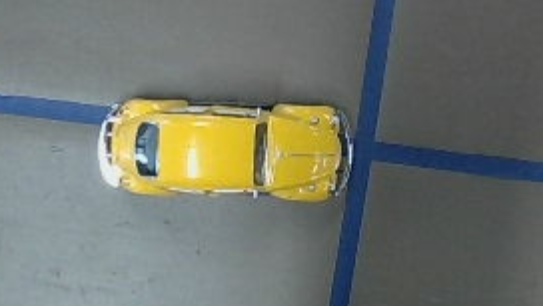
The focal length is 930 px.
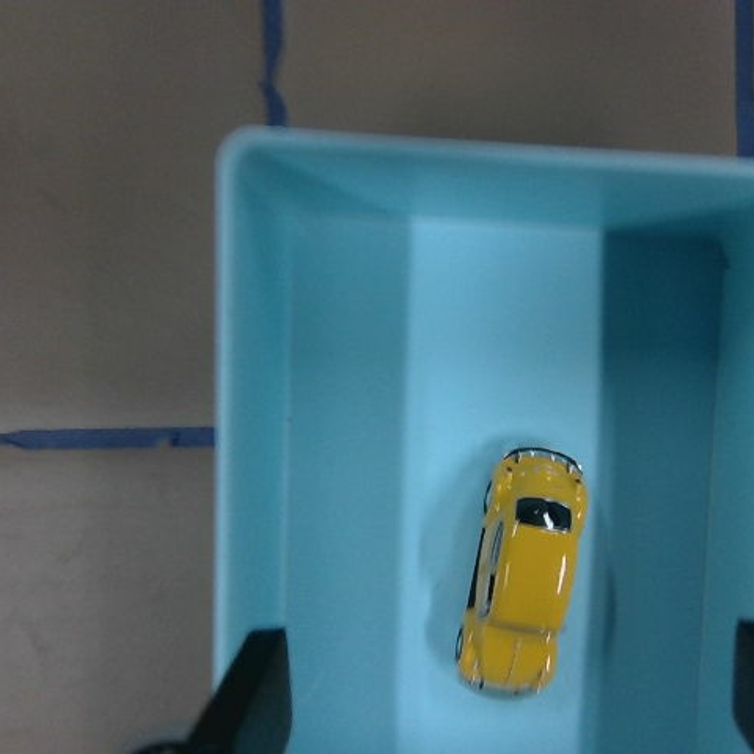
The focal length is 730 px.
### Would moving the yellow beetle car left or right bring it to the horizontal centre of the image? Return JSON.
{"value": "left"}

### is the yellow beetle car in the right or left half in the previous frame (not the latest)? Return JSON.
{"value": "left"}

